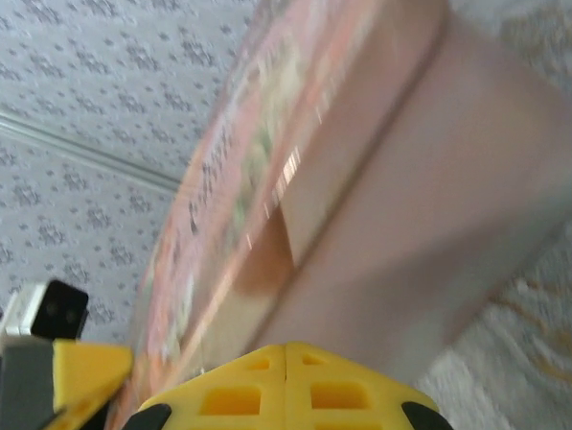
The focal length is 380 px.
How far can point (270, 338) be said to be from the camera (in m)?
0.107

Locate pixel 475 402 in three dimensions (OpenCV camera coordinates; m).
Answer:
(0.059, 0.058, 0.115)

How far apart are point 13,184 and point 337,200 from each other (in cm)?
78.7

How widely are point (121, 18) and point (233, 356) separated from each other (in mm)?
494

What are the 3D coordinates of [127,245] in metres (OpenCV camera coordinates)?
(-0.318, 0.061, 0.746)

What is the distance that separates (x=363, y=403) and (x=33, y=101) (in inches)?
30.47

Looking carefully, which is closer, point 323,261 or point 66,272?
point 323,261

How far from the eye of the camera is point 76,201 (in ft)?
2.375

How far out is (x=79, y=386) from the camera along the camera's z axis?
7.30 inches

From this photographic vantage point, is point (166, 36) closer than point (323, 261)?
No

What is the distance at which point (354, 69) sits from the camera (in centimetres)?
7.5

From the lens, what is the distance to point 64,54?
0.535m

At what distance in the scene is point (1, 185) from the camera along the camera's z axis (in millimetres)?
671

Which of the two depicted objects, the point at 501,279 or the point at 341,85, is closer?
the point at 341,85

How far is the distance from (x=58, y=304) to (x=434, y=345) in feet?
0.851

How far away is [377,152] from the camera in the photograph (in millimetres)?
84

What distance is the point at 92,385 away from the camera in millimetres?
188

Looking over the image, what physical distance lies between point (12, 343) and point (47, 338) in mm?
20

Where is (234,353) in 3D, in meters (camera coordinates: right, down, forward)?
(-0.015, 0.040, 0.106)

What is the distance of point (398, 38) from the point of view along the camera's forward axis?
73 mm

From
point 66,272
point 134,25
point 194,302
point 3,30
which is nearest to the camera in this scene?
point 194,302

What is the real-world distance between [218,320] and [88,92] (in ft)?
2.071

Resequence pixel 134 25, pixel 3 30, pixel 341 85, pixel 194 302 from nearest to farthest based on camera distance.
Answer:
pixel 341 85
pixel 194 302
pixel 134 25
pixel 3 30
